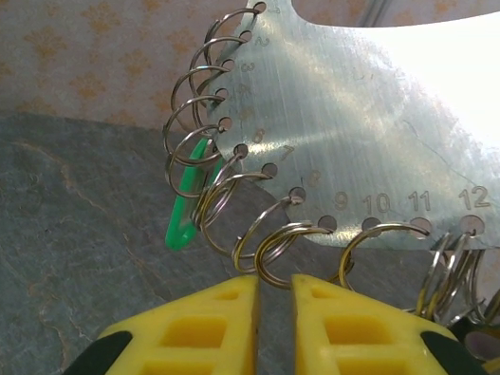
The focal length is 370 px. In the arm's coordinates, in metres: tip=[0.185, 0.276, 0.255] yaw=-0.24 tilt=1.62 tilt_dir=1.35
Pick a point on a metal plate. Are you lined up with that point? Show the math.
Metal plate: at (441, 124)
Where the gripper would land if it went straight down: (277, 292)
Gap right in the image: about 0.017 m
Gap up in the image: about 0.003 m
Image right, in the arm's axes = (cos(yaw), sin(yaw)) = (cos(-0.24), sin(-0.24)) = (0.971, -0.238)
Image up, in the arm's axes = (-sin(yaw), cos(yaw)) = (0.238, 0.971)
Move = gap right * image right + gap up * image up = 0.017 * (0.971, -0.238) + 0.003 * (0.238, 0.971) = (0.017, -0.001) m
New position = tip + move = (0.185, 0.276) + (0.017, -0.001) = (0.202, 0.275) m
Length of the move = sqrt(0.017^2 + (-0.001)^2) = 0.017 m
Lined up (within 0.02 m)? 0.017 < 0.02, so yes
